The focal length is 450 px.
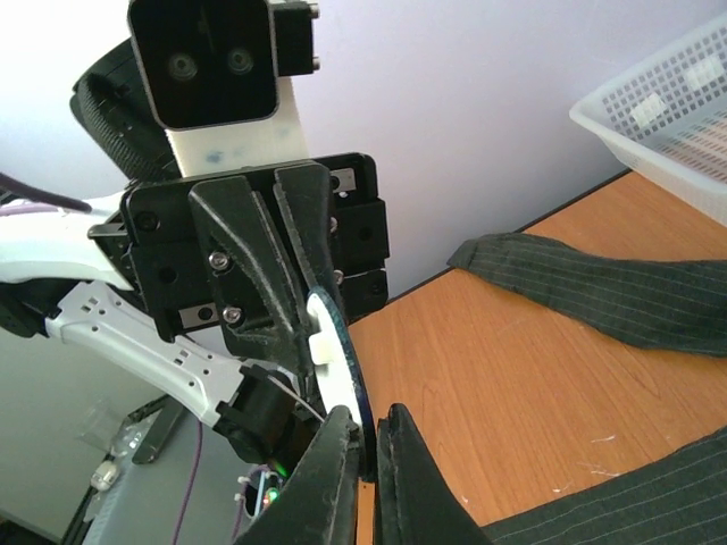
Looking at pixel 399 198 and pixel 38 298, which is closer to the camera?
pixel 38 298

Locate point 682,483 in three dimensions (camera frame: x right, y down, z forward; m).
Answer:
(0.232, 0.155, 0.320)

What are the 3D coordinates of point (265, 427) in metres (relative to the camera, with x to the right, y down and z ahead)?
(-0.101, 0.162, 0.457)

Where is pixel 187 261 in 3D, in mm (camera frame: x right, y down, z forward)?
(-66, -3, 168)

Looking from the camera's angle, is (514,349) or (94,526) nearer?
(514,349)

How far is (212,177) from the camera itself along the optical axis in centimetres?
15.7

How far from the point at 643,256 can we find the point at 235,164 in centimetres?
48.3

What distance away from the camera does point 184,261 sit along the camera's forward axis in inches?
6.60

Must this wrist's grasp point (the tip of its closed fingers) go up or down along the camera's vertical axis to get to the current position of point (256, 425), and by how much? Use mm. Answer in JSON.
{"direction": "down", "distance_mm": 126}

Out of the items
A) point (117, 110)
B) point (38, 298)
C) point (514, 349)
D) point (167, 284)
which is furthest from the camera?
point (514, 349)

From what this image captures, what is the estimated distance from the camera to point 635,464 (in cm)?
34.8

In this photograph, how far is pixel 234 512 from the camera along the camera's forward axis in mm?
566

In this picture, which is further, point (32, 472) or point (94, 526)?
point (32, 472)

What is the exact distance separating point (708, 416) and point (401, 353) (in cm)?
34.2

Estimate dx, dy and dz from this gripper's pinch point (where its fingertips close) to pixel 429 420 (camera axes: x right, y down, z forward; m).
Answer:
(0.073, 0.136, 0.403)

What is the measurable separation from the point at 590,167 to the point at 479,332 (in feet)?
1.122

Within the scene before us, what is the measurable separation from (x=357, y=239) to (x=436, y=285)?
1.640 feet

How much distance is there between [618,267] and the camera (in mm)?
439

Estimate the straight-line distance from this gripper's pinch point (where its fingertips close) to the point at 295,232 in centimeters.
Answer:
6.2

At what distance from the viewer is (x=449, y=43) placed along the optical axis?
59.8 centimetres

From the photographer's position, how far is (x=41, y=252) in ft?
1.162

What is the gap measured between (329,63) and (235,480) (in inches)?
23.29

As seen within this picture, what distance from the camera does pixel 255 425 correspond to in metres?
0.453

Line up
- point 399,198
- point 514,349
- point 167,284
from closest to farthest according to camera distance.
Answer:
point 167,284
point 514,349
point 399,198

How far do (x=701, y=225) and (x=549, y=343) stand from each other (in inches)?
8.20

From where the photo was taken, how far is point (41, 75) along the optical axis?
1.884 feet

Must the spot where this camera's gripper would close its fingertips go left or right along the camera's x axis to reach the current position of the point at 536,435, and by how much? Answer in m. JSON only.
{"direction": "right", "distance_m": 0.161}
